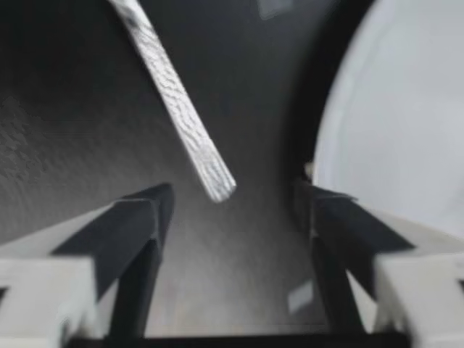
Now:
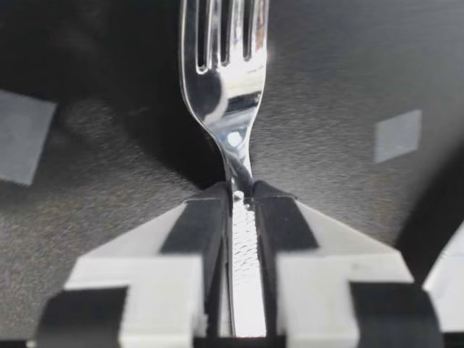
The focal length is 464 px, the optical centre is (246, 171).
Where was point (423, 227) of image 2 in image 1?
[309, 85]
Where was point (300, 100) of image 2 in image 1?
out of view
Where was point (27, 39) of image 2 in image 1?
out of view
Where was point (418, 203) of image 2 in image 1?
[300, 60]
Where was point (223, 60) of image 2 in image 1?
out of view
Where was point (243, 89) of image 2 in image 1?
out of view
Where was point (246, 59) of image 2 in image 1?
out of view
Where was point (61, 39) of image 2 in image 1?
out of view
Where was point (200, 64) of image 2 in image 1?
out of view
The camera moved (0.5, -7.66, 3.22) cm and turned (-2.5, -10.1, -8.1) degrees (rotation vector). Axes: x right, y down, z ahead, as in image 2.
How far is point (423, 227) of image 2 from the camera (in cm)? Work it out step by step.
Same point in image 1: (309, 85)
Lens distortion: small
Corrected for the turn = (309, 85) rotated by (2.5, 10.1, 8.1) degrees = (410, 76)
Parallax in y = 76 − 227 = -151 px
Pixels from centre = 76 − 171 = -95 px
Depth = (focal length × move down − pixels from centre × move ahead) / parallax = (464 × (-7.66) − (-95) × 3.22) / (-151) = (-3554.24 − (-305.9)) / (-151) = -3248.34 / (-151) = 21.5 cm
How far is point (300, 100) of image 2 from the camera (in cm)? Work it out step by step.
Same point in image 1: out of view, so can't triangulate
Depth ≈ 15.6 cm
